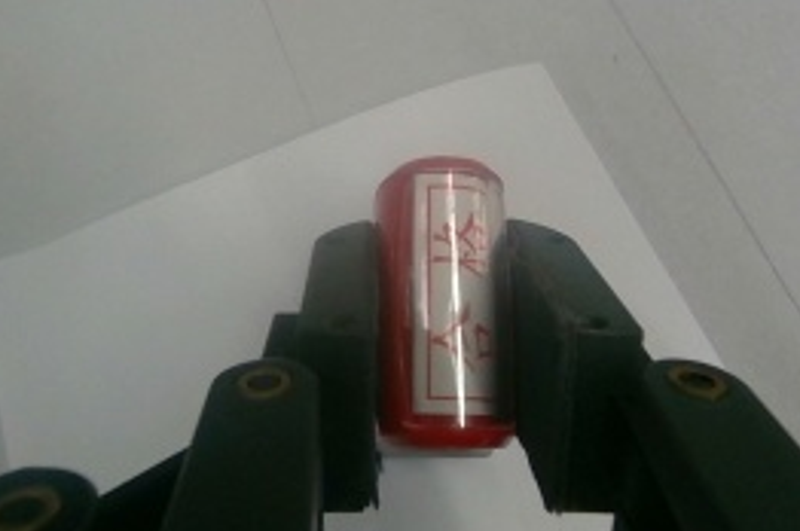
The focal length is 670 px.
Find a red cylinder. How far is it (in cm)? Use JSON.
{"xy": [447, 407], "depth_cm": 8.6}
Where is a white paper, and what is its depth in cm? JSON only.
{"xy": [123, 309], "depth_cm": 15.0}
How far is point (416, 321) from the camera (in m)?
0.090
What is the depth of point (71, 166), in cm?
16.3
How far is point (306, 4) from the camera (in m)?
0.182
